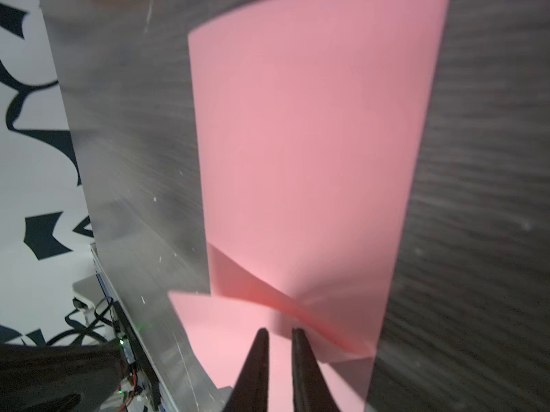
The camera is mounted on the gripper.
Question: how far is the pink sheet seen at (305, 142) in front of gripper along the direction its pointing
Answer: The pink sheet seen at (305, 142): 1.4 centimetres.

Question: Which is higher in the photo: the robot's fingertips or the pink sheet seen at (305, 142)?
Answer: In the photo, the pink sheet seen at (305, 142) appears higher than the robot's fingertips.

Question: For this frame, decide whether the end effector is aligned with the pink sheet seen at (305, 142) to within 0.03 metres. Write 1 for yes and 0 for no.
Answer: 0

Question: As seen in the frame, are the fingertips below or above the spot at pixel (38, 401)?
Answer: In the frame, the fingertips are above the spot at pixel (38, 401).

